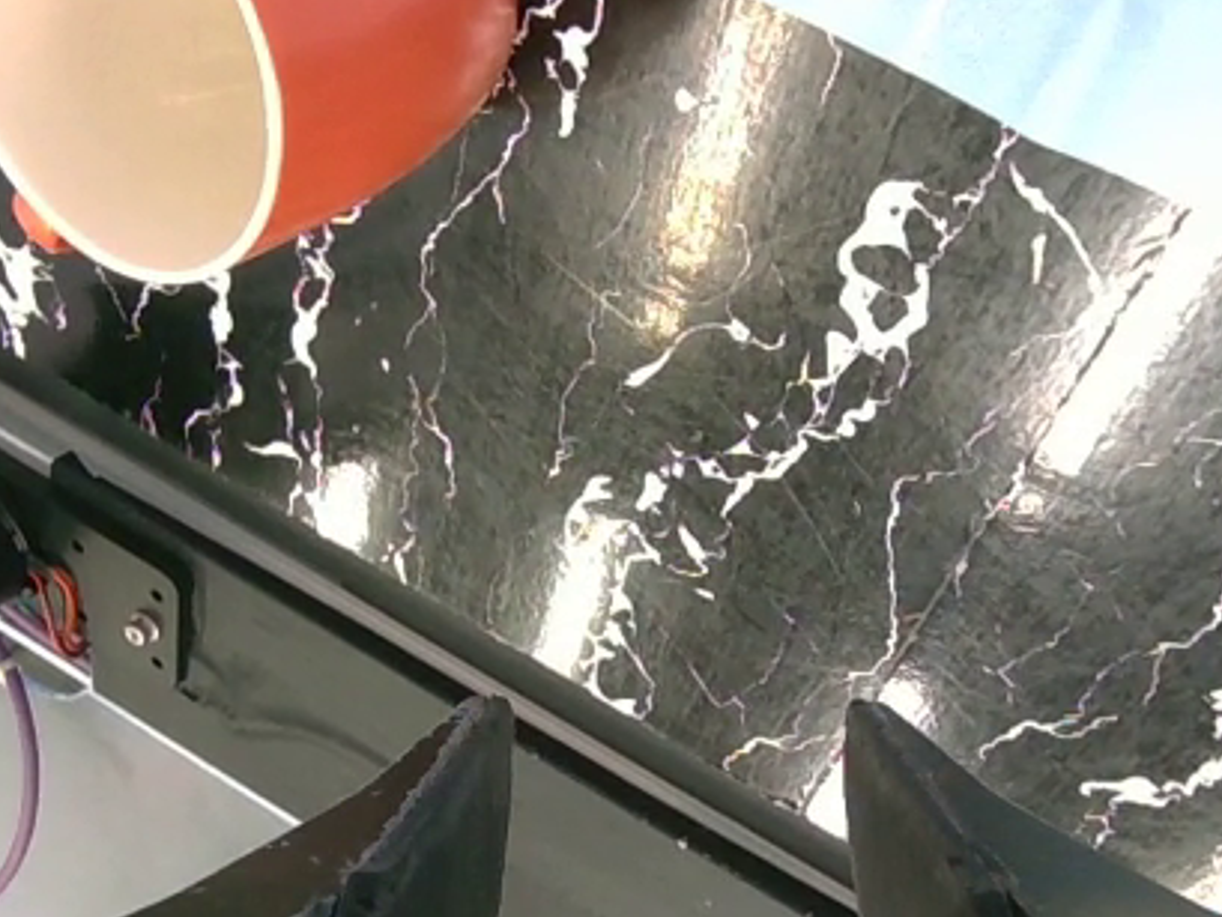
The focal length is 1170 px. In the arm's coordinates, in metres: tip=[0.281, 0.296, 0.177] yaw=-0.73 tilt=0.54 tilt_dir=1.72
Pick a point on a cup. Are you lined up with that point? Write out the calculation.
Cup: at (207, 37)
Spot straight below the gripper: (970, 327)
Offset right in the image: about -0.154 m
Offset up in the image: about 0.066 m
Image right, in the arm's axes = (cos(yaw), sin(yaw)) = (cos(-0.73), sin(-0.73)) = (0.745, -0.667)
Image up, in the arm's axes = (-sin(yaw), cos(yaw)) = (0.667, 0.745)
Move = offset right * image right + offset up * image up = -0.154 * (0.745, -0.667) + 0.066 * (0.667, 0.745) = (-0.071, 0.152) m
New position = tip + move = (0.281, 0.296) + (-0.071, 0.152) = (0.210, 0.448) m
Distance to move = sqrt((-0.071)^2 + 0.152^2) = 0.168 m
Lined up (within 0.02 m)? 0.168 >= 0.02, so no
